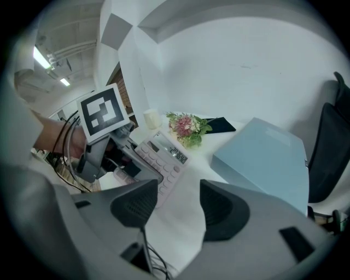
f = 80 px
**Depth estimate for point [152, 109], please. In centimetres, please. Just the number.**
45.4

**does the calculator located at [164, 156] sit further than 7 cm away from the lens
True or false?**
true

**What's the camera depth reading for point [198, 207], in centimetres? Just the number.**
13.9

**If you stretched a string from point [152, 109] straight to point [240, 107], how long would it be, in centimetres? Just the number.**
49.8

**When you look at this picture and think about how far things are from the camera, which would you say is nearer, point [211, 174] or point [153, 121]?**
point [211, 174]

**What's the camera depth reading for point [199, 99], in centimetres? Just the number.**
51.4

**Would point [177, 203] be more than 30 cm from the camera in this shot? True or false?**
false

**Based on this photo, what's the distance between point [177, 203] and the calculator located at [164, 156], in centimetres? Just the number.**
10.9

